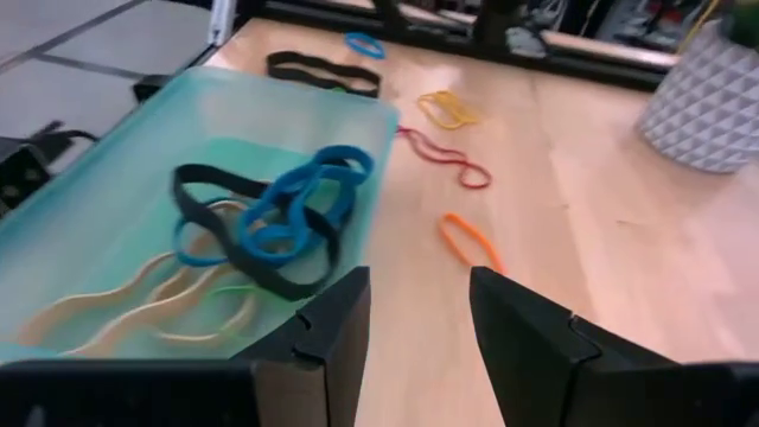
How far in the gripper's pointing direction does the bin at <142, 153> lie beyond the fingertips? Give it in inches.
Around 8.4 in to go.
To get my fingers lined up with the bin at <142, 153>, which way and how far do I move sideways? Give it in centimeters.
20.5 cm to the left, roughly.
